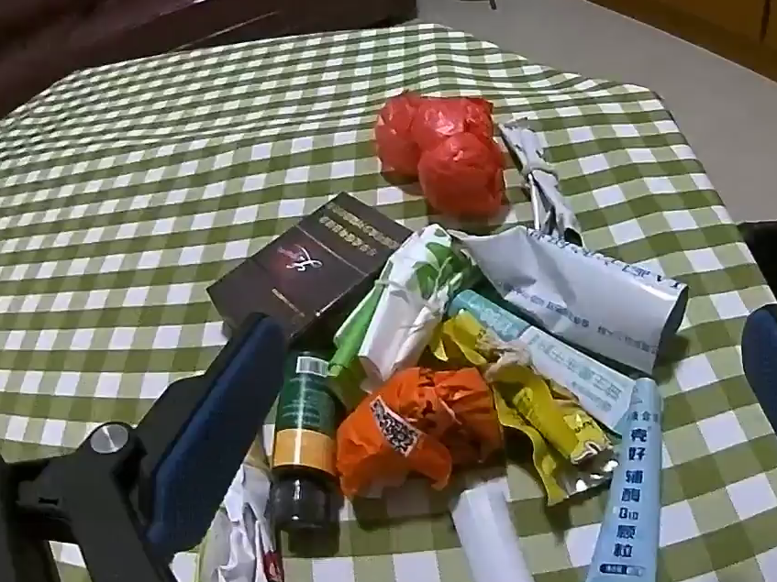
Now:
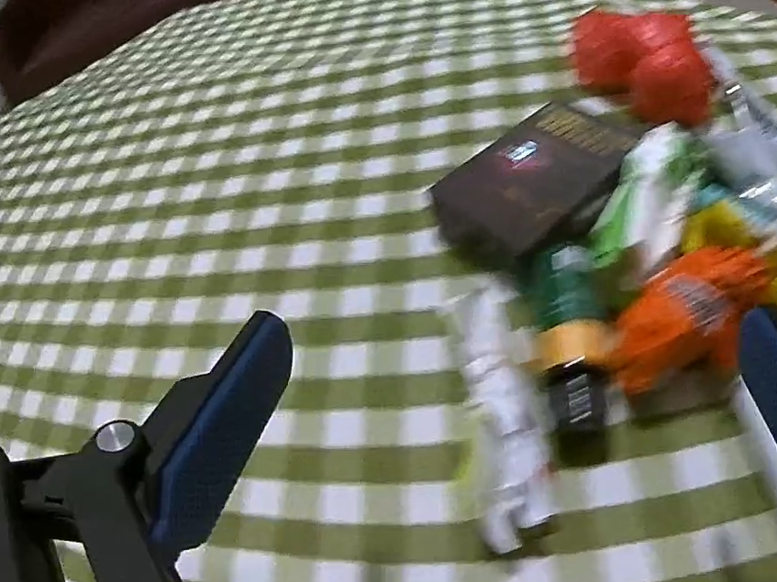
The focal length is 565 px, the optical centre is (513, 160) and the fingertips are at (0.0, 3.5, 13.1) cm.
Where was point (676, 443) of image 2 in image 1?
[396, 547]
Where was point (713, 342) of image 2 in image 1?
[413, 462]
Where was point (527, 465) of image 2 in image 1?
[249, 550]
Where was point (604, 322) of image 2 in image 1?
[324, 431]
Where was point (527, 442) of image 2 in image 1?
[251, 531]
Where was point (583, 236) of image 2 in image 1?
[330, 341]
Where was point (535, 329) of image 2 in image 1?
[274, 427]
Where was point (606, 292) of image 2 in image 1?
[342, 398]
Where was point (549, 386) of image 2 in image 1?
[281, 482]
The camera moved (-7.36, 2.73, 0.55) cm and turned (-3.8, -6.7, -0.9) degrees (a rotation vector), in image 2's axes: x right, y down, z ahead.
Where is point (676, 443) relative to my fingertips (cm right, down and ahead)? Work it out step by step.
Same point in image 1: (396, 547)
Lens distortion: too large to triangulate
Depth by eye ≈ 15.7 cm
Right of the camera ≈ 5.2 cm
Down from the camera ≈ 8.9 cm
Offset = (right, down, depth) − fingertips = (5.2, 8.9, 15.7) − (0.0, 3.5, 13.1) = (5.2, 5.4, 2.6) cm
Is that point where the fingertips would close? no
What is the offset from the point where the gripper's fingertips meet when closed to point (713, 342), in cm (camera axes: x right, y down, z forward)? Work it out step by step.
Same point in image 1: (413, 462)
Lens distortion: too large to triangulate
Depth by eye ≈ 15.6 cm
Right of the camera ≈ 6.0 cm
Down from the camera ≈ 5.5 cm
Offset = (right, down, depth) − fingertips = (6.0, 5.5, 15.6) − (0.0, 3.5, 13.1) = (6.0, 2.0, 2.5) cm
Is that point where the fingertips would close? no
